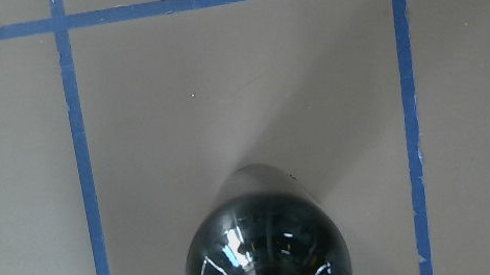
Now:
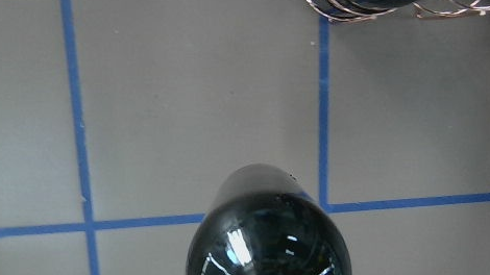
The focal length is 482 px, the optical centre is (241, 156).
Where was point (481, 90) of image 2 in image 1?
out of view
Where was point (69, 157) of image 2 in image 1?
[399, 202]
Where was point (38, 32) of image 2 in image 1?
[360, 36]
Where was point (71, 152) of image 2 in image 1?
[402, 195]
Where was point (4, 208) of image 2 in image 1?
out of view
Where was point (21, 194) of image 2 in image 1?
hidden
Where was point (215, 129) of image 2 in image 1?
out of view
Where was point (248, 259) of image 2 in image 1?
moved
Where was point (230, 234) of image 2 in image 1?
moved
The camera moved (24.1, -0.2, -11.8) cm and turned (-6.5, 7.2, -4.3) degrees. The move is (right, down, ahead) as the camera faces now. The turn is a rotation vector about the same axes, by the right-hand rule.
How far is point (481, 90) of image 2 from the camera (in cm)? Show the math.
Same point in image 1: out of view, so can't triangulate
Depth ≈ 49.9 cm
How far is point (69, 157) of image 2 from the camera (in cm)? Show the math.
Same point in image 1: (399, 202)
Lens distortion: small
Without the rotation = (399, 202) rotated by (6.5, -7.2, 4.3) degrees = (332, 156)
Disparity in x = 332 − 69 = 263 px
Pixels from centre = 332 − 241 = 91 px
Depth = (focal length × move right − pixels from centre × move ahead) ÷ disparity = (482 × 24.1 − 91 × (-11.8)) ÷ 263 = (11616.2 − (-1073.8)) ÷ 263 = 12690 ÷ 263 = 48.3 cm
